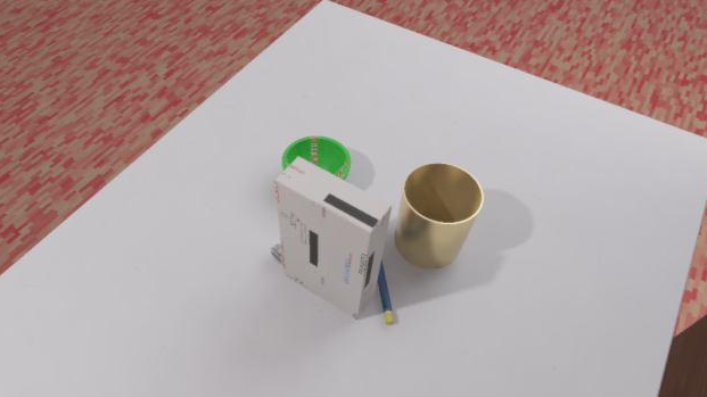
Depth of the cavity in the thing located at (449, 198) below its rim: 8 cm
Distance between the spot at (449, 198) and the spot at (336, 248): 19 cm
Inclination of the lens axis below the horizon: 51°
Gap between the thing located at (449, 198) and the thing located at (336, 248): 6 cm
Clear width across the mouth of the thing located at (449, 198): 8 cm
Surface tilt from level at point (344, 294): 90°
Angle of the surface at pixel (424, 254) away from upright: 2°
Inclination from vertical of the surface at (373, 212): 90°
